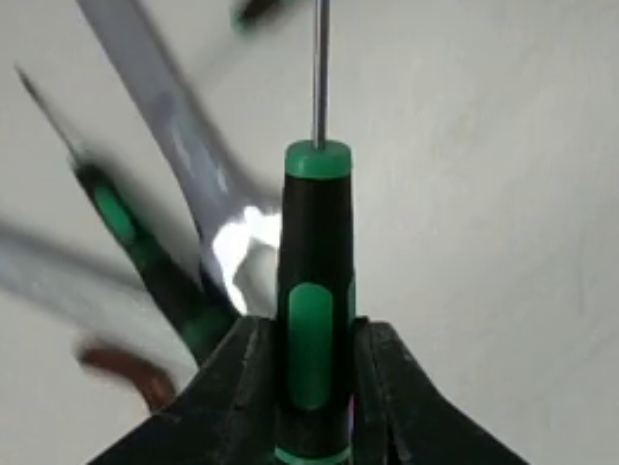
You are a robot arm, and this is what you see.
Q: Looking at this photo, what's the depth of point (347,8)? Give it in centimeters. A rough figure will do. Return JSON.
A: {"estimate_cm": 29}
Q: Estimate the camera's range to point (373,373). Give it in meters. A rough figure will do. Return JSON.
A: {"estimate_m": 0.12}
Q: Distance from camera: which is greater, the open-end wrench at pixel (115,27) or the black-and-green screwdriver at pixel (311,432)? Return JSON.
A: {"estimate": "open-end wrench"}
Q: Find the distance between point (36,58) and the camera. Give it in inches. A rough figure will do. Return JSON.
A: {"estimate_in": 14}
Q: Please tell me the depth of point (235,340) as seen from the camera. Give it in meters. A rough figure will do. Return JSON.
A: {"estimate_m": 0.13}
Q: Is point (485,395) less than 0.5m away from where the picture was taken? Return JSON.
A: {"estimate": true}
